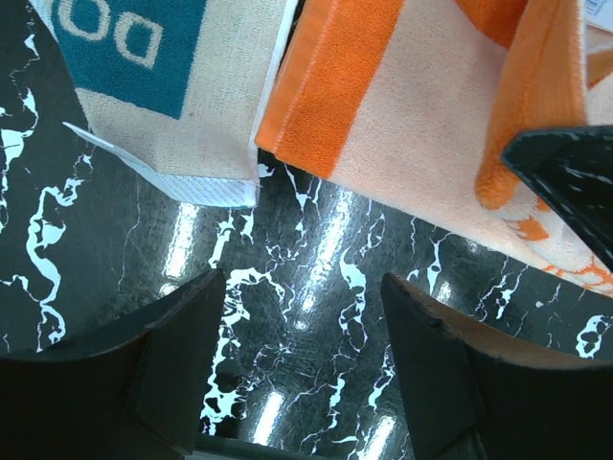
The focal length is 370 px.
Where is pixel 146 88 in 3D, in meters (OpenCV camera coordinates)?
(-0.093, -0.083, 0.212)

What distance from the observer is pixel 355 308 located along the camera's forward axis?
29.1 centimetres

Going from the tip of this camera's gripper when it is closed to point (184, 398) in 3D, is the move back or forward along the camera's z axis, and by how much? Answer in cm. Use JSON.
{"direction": "back", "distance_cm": 4.7}

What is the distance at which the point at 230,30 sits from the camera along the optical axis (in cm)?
22.3

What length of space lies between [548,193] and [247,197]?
0.150 m

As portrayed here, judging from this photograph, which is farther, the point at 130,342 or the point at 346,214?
the point at 346,214

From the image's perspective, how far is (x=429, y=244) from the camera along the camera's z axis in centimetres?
28.0

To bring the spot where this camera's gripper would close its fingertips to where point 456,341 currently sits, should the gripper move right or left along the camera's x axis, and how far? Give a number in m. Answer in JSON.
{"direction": "right", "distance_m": 0.034}

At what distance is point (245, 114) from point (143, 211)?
97mm

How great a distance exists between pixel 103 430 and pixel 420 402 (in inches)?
3.04

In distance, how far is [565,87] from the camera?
0.116m

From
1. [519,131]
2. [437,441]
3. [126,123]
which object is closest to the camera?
[437,441]

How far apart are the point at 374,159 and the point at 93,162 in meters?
0.185

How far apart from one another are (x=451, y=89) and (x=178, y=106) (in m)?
0.165

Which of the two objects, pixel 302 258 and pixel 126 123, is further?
pixel 302 258

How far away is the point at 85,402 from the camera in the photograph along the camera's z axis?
2.25 inches

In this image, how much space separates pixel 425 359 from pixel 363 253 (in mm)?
182

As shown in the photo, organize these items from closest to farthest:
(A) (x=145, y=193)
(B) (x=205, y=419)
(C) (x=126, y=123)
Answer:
(C) (x=126, y=123)
(A) (x=145, y=193)
(B) (x=205, y=419)

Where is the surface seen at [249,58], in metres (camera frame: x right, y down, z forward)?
(-0.036, -0.107, 0.228)

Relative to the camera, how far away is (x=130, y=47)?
207 mm

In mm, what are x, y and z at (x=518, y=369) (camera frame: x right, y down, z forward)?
(31, 20, 55)

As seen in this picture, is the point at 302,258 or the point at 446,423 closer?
the point at 446,423

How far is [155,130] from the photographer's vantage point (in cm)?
20.9

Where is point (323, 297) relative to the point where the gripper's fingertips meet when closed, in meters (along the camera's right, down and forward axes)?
(0.014, 0.030, 0.137)

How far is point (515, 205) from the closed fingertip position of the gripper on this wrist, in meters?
0.093

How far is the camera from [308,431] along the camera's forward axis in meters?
0.324

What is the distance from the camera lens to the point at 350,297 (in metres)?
0.288
